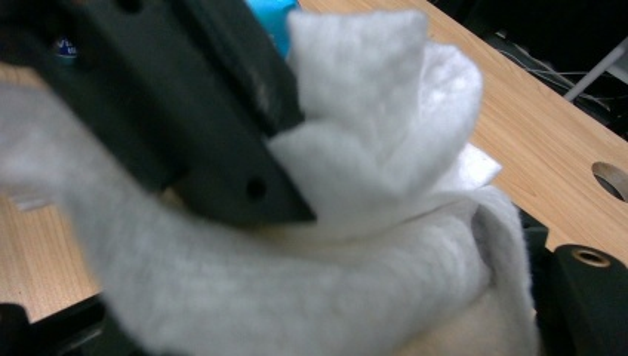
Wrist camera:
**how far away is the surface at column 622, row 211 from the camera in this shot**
~27.9 centimetres.

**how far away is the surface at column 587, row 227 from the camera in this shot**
~25.6 centimetres.

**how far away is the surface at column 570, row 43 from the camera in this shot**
~166.5 centimetres.

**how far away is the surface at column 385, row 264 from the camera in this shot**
~6.0 centimetres.

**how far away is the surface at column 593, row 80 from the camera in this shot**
~139.5 centimetres.

